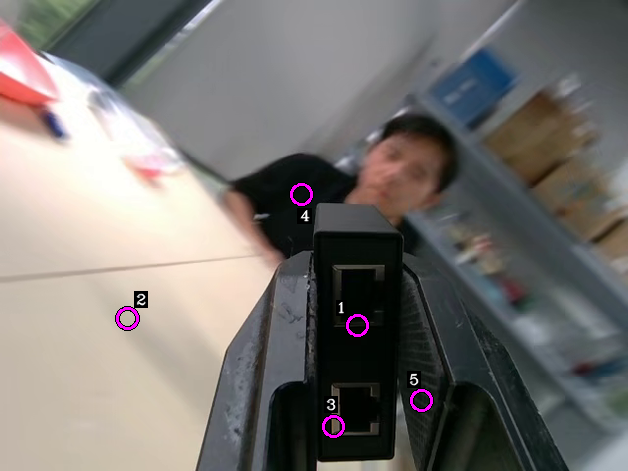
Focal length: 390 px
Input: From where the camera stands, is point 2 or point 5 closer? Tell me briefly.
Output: It looks like point 5 is nearer.
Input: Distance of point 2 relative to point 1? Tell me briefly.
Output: Close to 0.244 meters.
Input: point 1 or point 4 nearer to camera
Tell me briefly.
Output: It's point 1.
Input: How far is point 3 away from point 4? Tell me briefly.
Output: roughly 0.886 meters
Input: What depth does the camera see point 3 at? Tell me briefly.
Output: That's 0.087 meters.
